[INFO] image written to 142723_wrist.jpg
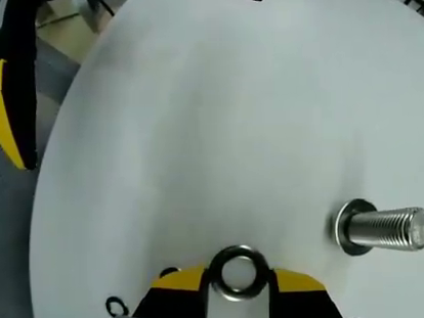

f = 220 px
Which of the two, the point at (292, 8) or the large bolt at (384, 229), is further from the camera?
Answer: the point at (292, 8)
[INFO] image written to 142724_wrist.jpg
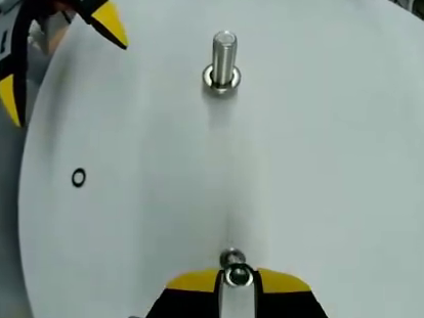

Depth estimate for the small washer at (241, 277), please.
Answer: 0.118 m
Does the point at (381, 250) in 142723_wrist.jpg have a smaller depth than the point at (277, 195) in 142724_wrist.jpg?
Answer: yes
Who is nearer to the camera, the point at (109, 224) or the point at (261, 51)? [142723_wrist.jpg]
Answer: the point at (109, 224)
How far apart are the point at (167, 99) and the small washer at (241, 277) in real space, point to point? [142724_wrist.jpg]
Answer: 0.170 m
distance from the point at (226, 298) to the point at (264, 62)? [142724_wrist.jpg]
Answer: 0.239 m
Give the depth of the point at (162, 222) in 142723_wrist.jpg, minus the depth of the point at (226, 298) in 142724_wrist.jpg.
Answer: -0.025 m
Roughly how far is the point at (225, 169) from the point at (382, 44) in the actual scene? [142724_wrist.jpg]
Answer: 0.355 m
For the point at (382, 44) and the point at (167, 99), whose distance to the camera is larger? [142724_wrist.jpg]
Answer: the point at (382, 44)
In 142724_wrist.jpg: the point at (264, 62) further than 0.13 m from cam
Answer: yes
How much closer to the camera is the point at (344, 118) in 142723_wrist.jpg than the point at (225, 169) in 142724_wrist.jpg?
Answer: 0.049 m
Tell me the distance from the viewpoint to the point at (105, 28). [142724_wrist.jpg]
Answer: 0.143 m
